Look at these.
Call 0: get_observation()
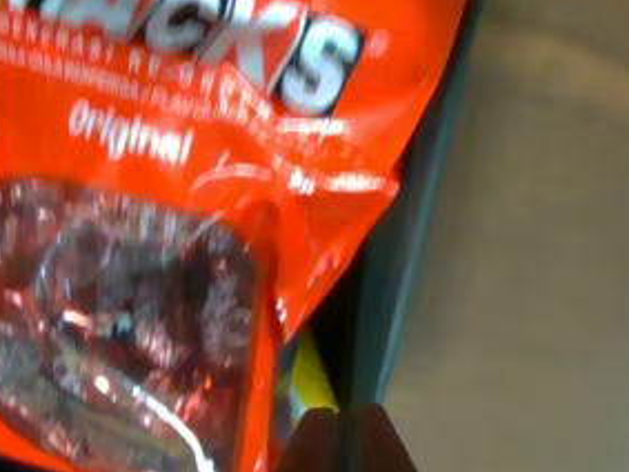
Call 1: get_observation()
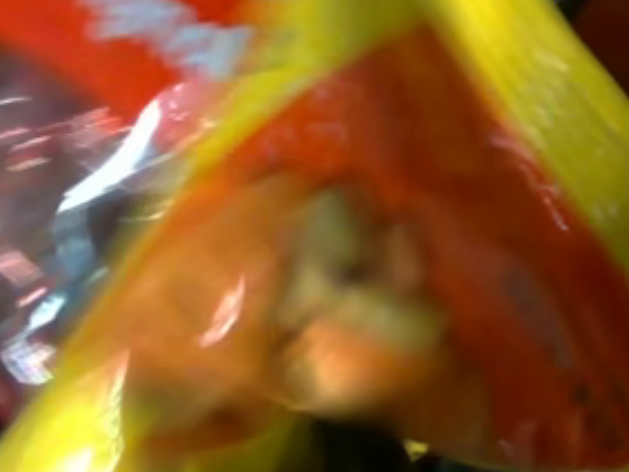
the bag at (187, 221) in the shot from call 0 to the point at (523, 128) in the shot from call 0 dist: 4.8 inches
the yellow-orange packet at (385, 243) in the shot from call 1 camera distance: 2.7 inches
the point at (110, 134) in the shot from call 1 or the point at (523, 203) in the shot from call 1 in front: The point at (523, 203) in the shot from call 1
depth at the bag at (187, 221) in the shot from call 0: 6.7 inches
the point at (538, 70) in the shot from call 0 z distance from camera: 8.9 inches
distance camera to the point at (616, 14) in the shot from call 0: 8.7 inches
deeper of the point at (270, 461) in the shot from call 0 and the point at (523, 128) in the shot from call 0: The point at (523, 128) in the shot from call 0
